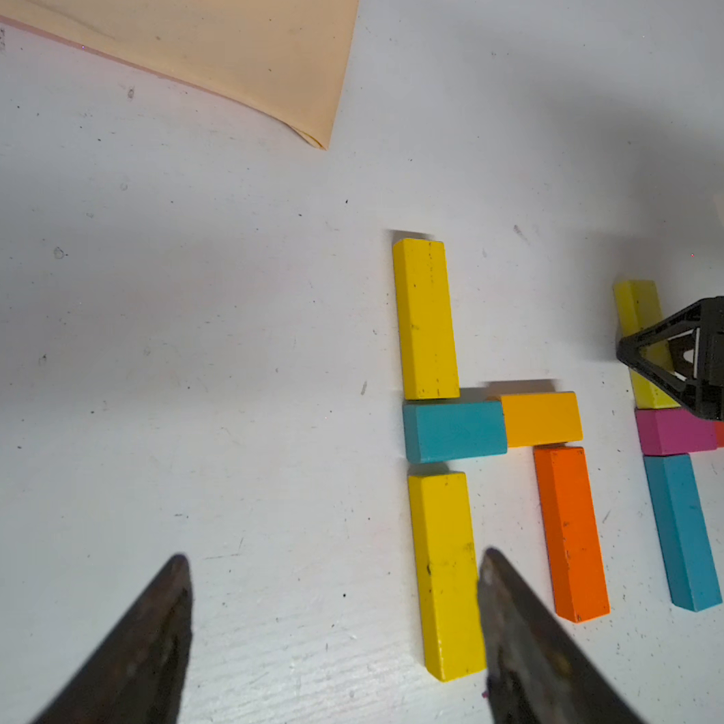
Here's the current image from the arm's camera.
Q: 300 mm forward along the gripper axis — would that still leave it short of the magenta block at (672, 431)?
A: No
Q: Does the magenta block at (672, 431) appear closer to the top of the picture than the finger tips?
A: Yes
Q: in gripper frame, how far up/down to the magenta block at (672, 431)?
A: Down 126 mm
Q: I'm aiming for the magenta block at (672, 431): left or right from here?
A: Right
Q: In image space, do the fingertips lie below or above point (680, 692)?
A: Above
